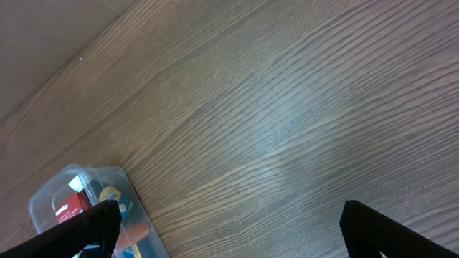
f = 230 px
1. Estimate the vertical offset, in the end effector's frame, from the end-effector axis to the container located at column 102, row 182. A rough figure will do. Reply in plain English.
In gripper coordinates, the vertical correction needed to align with the container located at column 102, row 182 is 7 in down.
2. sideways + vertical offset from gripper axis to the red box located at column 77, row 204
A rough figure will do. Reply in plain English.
To center the red box located at column 77, row 204 on the tool axis, the gripper moves 10 in to the left and 8 in down.
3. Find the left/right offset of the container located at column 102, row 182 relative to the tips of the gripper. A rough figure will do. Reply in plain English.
Roughly 8 in to the left for the container.
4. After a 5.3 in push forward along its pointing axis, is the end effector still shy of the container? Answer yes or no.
Yes.
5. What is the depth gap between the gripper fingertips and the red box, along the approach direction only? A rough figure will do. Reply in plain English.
I'd say 9 in.
